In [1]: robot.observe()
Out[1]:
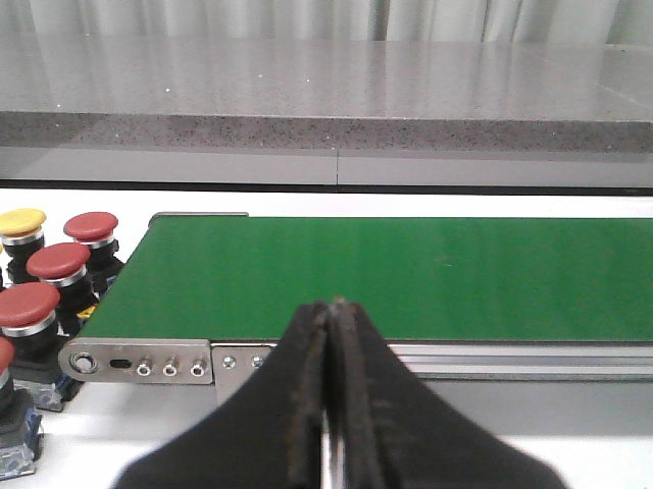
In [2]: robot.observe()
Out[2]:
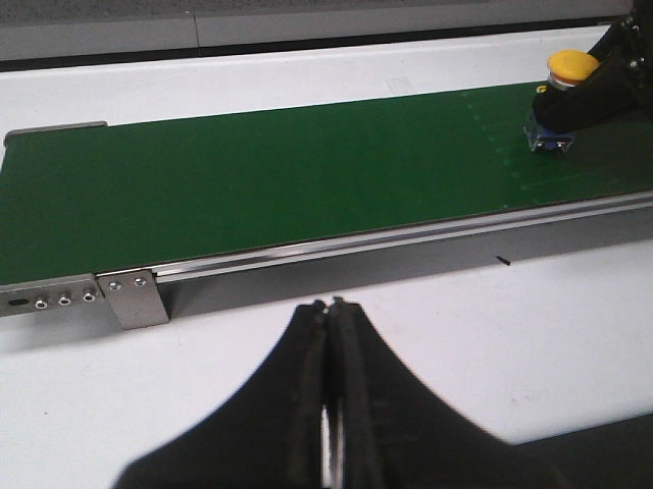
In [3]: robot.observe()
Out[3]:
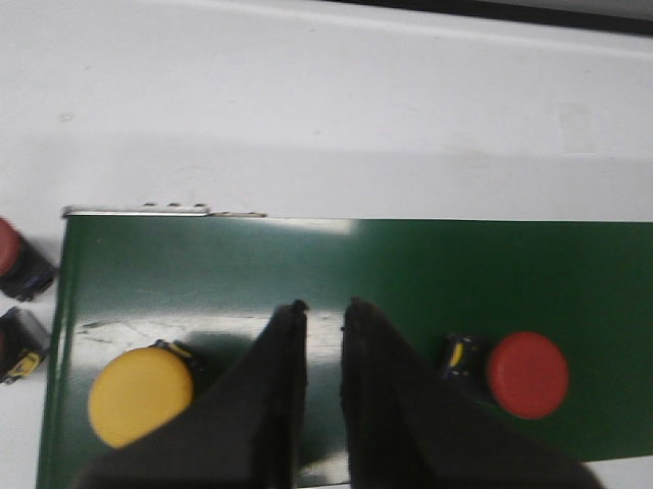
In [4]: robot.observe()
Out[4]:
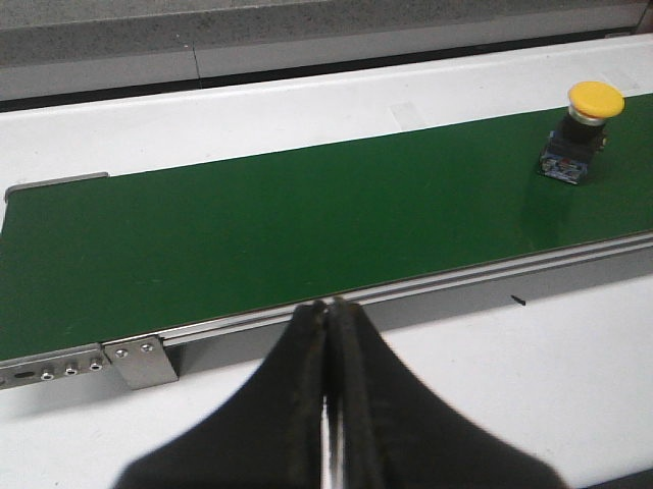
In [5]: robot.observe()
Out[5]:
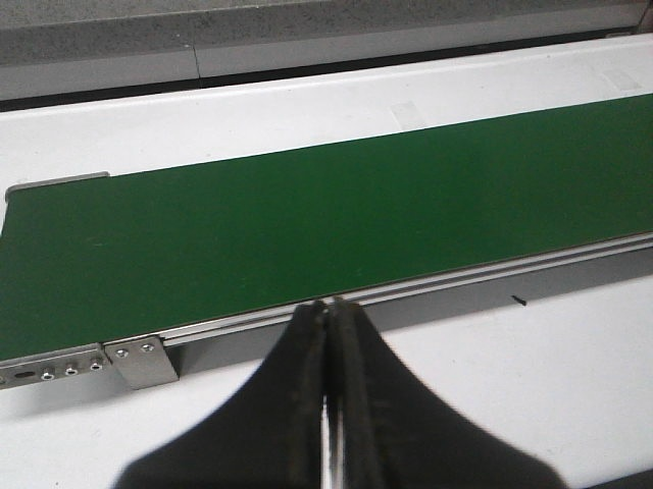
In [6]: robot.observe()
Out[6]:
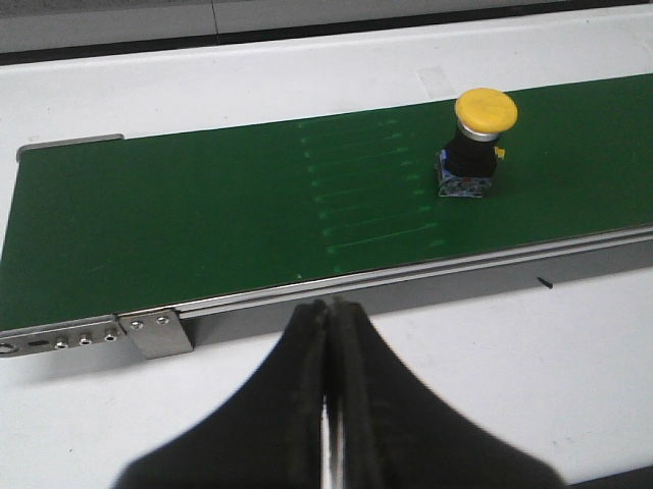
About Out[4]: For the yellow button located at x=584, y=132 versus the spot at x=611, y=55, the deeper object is the spot at x=611, y=55.
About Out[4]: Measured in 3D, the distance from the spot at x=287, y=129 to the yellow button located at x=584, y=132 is 11.7 in.
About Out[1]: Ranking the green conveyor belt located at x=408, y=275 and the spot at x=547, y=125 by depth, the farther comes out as the spot at x=547, y=125.
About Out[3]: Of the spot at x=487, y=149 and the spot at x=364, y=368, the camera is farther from the spot at x=487, y=149.
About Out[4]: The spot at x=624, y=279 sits 17.2 in from the camera.
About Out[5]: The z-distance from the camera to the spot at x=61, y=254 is 14.2 in.
